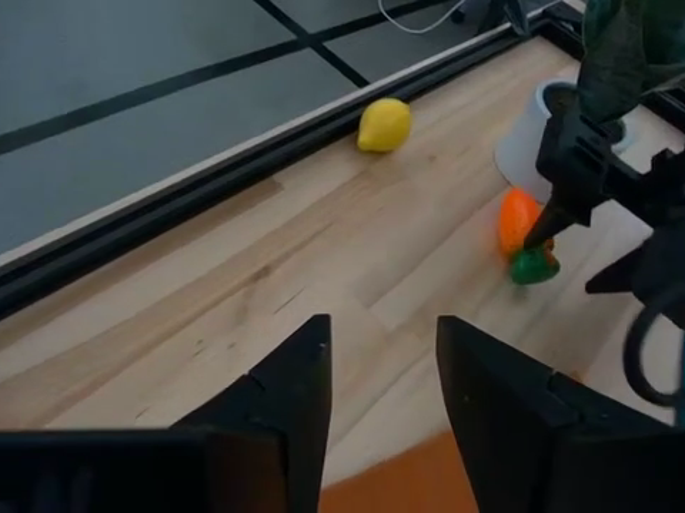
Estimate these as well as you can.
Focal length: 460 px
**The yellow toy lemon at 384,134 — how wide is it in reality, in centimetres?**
4.4 centimetres

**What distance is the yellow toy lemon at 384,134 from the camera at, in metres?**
0.398 metres

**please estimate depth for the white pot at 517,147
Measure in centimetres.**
42.7 centimetres

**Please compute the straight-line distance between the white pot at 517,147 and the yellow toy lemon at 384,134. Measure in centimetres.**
12.9 centimetres

